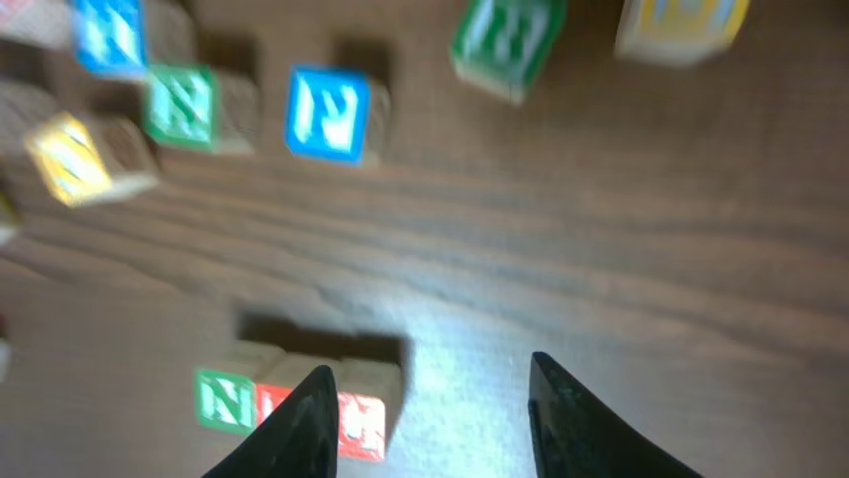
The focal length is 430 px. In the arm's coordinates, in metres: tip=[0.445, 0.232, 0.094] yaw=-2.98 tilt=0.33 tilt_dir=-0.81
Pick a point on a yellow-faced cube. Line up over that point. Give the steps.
Yellow-faced cube: at (89, 153)
Going straight down, the gripper lands at: (464, 279)
Gap right in the picture ≈ -0.159 m
Gap up in the picture ≈ 0.054 m
Picture right, in the arm's axes = (cos(yaw), sin(yaw)) = (cos(-2.98), sin(-2.98)) = (-0.987, -0.161)
Picture up, in the arm's axes = (-sin(yaw), cos(yaw)) = (0.161, -0.987)
Move = gap right * picture right + gap up * picture up = -0.159 * (-0.987, -0.161) + 0.054 * (0.161, -0.987) = (0.166, -0.028) m
New position = tip + move = (0.445, 0.232) + (0.166, -0.028) = (0.611, 0.204) m
Distance to move = sqrt(0.166^2 + (-0.028)^2) = 0.168 m
Lined up already (within 0.02 m)? 0.168 >= 0.02, so no
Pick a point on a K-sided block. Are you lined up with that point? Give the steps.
K-sided block: at (337, 118)
Going straight down, the gripper lands at: (464, 279)
Gap right in the picture ≈ -0.045 m
Gap up in the picture ≈ 0.067 m
Picture right, in the arm's axes = (cos(yaw), sin(yaw)) = (cos(-2.98), sin(-2.98)) = (-0.987, -0.161)
Picture up, in the arm's axes = (-sin(yaw), cos(yaw)) = (0.161, -0.987)
Move = gap right * picture right + gap up * picture up = -0.045 * (-0.987, -0.161) + 0.067 * (0.161, -0.987) = (0.055, -0.059) m
New position = tip + move = (0.445, 0.232) + (0.055, -0.059) = (0.500, 0.173) m
Distance to move = sqrt(0.055^2 + (-0.059)^2) = 0.081 m
Lined up (within 0.02 m)? 0.081 >= 0.02, so no
